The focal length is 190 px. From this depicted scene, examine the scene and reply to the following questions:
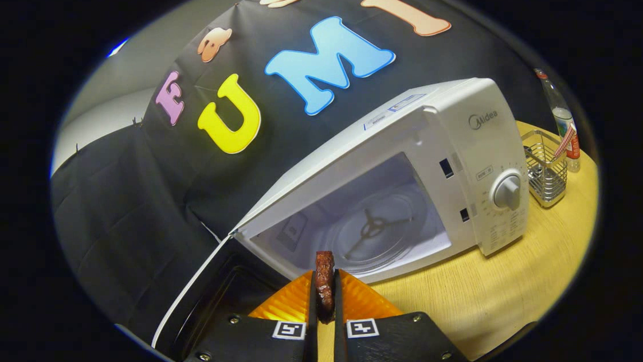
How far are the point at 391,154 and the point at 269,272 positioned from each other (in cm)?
28.1

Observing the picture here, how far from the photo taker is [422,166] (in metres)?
0.160

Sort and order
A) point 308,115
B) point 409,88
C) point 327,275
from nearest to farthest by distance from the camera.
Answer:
point 327,275, point 409,88, point 308,115

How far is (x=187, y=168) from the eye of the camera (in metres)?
0.797

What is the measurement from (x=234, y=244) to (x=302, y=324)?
9.56 inches

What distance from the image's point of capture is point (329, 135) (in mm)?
582

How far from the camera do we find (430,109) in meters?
0.117

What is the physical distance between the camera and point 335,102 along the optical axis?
1.735ft

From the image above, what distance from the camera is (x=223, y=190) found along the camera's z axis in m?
0.786

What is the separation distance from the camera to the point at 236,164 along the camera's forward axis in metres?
0.722

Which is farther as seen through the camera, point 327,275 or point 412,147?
point 412,147

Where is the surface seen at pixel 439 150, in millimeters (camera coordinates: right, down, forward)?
(108, -35, 146)

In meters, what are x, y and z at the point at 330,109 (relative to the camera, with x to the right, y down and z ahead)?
(0.026, -0.256, 0.544)

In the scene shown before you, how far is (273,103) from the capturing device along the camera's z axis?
0.587 meters

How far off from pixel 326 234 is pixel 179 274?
2.670ft

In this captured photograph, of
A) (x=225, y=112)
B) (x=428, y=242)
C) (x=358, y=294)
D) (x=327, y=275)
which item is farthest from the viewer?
(x=225, y=112)

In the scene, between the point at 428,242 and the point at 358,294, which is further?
the point at 428,242

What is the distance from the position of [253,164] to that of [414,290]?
691mm

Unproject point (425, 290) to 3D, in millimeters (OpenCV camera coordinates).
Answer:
(156, 183, 201)

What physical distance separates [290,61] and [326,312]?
0.694 metres

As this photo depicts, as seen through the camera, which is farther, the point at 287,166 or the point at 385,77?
the point at 287,166

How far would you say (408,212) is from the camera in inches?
12.61

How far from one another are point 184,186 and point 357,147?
3.361ft
